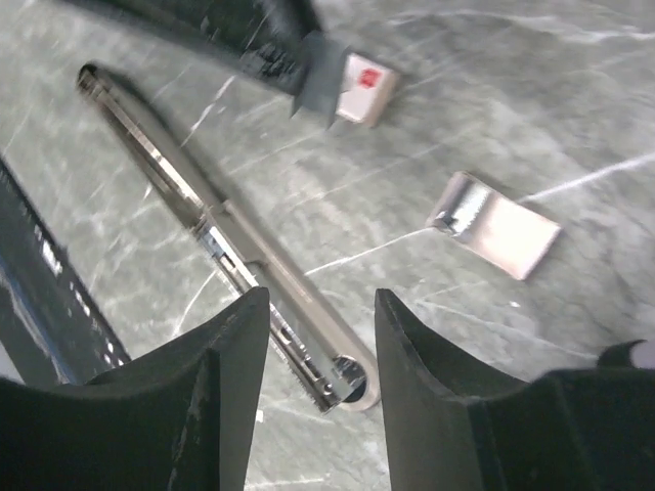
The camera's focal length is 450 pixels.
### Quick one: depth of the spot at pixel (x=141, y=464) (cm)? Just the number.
5.8

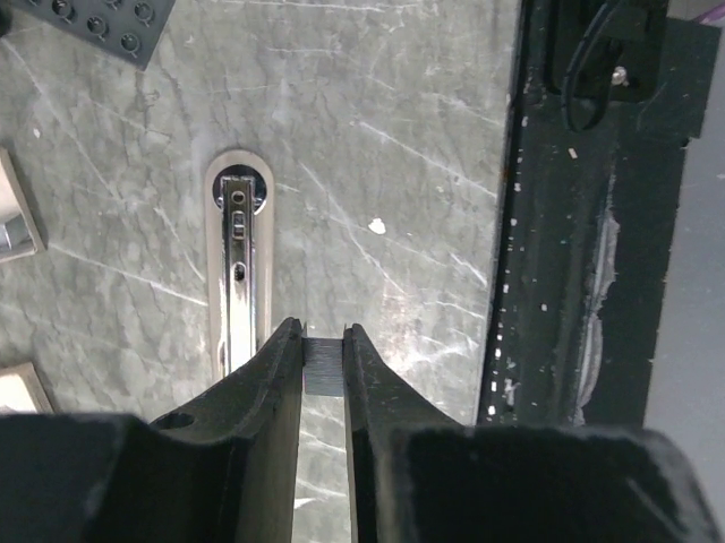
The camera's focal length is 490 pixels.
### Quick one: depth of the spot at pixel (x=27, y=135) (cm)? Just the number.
23.5

